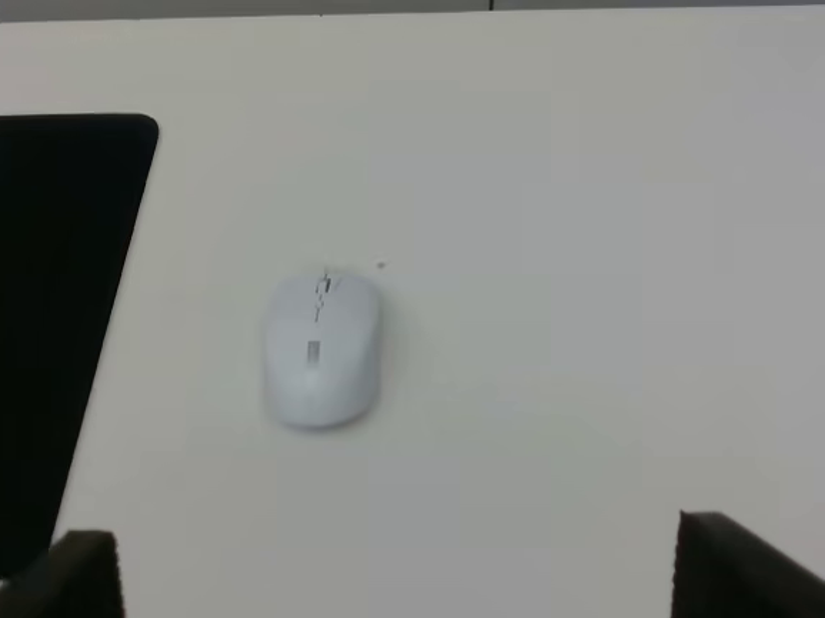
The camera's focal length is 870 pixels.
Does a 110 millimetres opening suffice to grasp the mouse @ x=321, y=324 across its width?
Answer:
yes
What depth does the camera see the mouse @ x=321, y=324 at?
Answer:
43.0 centimetres
